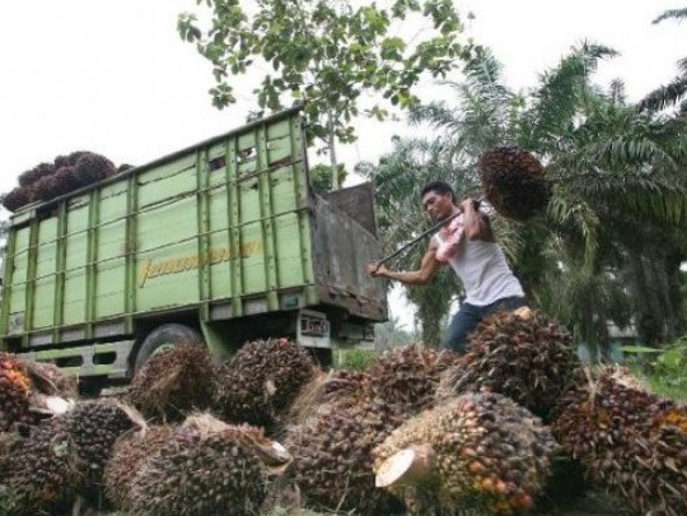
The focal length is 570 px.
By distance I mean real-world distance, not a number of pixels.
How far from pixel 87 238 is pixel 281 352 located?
5019 millimetres

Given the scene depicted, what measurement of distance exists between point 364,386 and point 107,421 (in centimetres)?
140

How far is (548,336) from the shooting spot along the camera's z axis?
2411mm

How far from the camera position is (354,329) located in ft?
23.8

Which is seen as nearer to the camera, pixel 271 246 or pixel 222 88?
pixel 271 246

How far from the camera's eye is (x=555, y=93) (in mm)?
14749

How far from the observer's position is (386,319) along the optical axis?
7.78m

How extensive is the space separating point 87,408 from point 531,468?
7.46ft

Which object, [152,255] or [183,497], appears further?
[152,255]

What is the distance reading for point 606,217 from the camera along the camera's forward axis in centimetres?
1526

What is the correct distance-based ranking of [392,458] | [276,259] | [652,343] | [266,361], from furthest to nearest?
1. [652,343]
2. [276,259]
3. [266,361]
4. [392,458]

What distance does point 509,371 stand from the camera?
2382 millimetres

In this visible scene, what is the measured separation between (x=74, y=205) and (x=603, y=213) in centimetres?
1269

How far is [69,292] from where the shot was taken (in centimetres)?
737

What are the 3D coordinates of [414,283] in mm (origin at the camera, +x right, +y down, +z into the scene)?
(494, 180, 4063)

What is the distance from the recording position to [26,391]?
314 centimetres

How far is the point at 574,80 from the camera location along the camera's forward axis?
14843mm

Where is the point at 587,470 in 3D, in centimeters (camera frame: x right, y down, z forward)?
(90, 79, 218)

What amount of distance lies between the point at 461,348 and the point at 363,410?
4.27 feet

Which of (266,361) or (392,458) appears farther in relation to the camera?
(266,361)

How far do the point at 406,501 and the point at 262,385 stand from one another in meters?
1.36

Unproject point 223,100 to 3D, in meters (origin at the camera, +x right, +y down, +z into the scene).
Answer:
(-2.19, -2.87, 10.16)

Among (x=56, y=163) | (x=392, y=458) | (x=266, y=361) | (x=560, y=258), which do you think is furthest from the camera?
(x=560, y=258)
